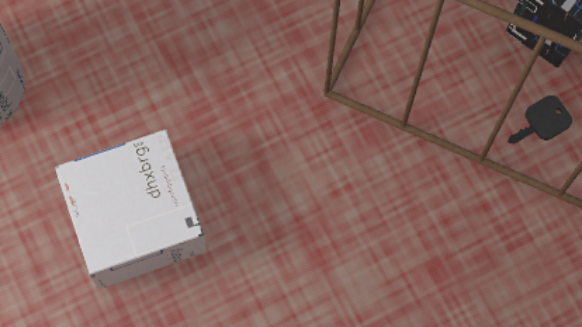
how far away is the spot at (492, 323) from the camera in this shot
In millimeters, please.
798mm.

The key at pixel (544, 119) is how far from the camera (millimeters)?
834mm.

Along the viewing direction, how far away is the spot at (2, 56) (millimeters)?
769mm.

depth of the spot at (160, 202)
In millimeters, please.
773mm.

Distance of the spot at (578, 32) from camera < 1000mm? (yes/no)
Yes.

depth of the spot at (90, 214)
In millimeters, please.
770mm.

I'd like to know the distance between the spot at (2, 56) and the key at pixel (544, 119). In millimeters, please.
342mm.

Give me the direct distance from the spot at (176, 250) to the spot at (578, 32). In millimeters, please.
279mm.

